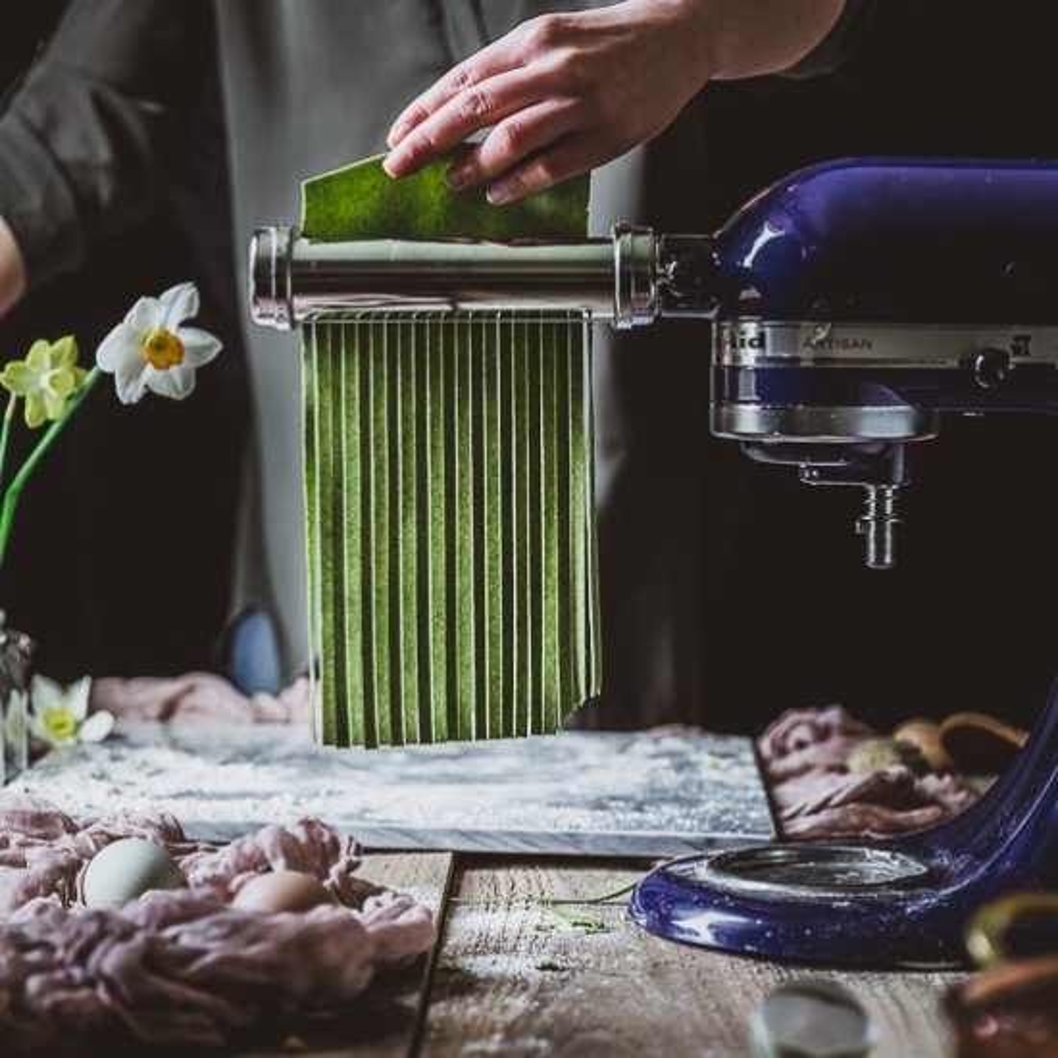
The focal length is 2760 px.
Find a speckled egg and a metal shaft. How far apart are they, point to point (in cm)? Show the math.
Speckled egg: pixel (127, 872), depth ≈ 139.3 cm
Metal shaft: pixel (453, 276), depth ≈ 142.6 cm
Offset across the image ≈ 34.5 cm
Depth offset = 142.6 − 139.3 = 3.3 cm
Straight-line distance = √(offset across the image² + depth offset²) = √(34.5² + 3.3²) = 34.7 cm
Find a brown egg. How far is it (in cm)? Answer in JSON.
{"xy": [281, 893], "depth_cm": 133.3}
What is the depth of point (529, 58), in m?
1.494
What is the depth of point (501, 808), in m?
1.684
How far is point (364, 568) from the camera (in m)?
1.475
